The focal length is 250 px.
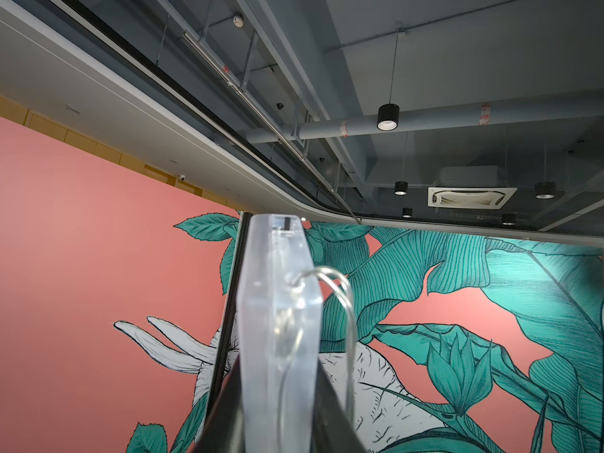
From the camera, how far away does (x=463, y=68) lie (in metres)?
2.715

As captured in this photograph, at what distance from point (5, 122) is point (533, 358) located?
1.213 m

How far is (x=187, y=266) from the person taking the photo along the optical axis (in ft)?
2.748

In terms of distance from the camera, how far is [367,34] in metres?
2.502

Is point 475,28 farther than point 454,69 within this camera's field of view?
No

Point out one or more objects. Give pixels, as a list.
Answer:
- wire (352, 338)

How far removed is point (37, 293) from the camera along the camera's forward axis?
48.3cm

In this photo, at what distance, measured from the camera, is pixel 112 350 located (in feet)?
2.091

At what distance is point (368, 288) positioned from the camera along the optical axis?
81.3 cm

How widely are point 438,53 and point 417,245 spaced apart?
2.635 m

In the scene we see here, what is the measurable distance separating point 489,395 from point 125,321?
3.098 feet

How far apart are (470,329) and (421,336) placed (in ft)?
0.383

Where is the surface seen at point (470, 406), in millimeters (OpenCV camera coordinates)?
(406, 410, 679)

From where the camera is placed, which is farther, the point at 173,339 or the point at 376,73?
the point at 376,73

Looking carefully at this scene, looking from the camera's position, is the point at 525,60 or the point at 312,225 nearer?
the point at 312,225

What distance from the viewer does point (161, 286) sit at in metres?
0.752

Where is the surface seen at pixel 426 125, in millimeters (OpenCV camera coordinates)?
(1083, -840, 2357)

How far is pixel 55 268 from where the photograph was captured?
1.667ft
